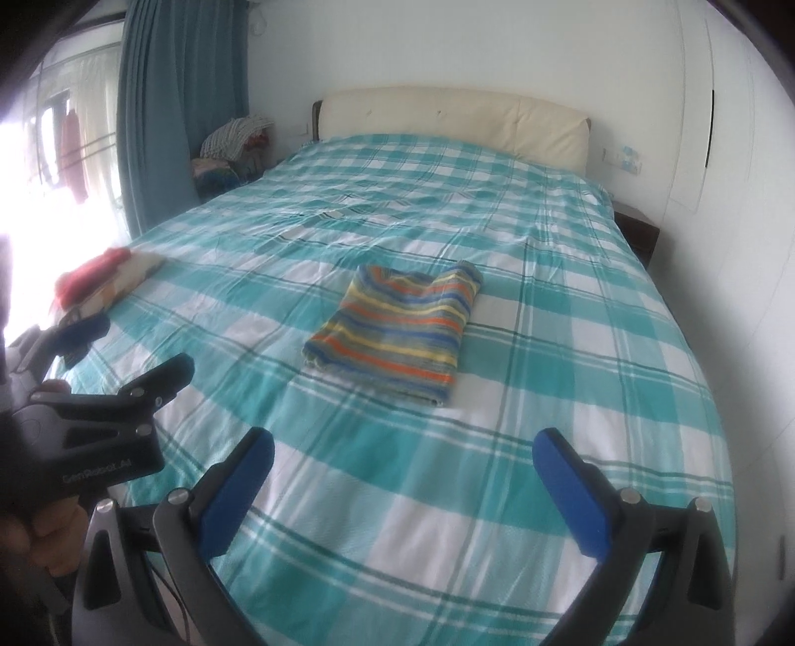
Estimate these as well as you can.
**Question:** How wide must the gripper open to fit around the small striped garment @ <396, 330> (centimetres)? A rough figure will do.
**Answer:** The real-world width of the small striped garment @ <396, 330> is close to 18 centimetres.

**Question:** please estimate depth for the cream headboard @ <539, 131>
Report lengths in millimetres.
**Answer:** The distance from the camera to the cream headboard @ <539, 131> is 1211 millimetres.

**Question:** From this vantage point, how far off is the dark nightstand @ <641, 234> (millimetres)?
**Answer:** Looking through the camera, the dark nightstand @ <641, 234> is about 1163 millimetres away.

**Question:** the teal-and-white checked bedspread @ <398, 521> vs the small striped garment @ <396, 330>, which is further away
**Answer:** Comparing how far the teal-and-white checked bedspread @ <398, 521> and the small striped garment @ <396, 330> are from the camera, the farther is the small striped garment.

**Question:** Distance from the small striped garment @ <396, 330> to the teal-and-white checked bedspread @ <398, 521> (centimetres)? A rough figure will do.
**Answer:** Taking depth into account, the teal-and-white checked bedspread @ <398, 521> and the small striped garment @ <396, 330> are 25 centimetres apart.

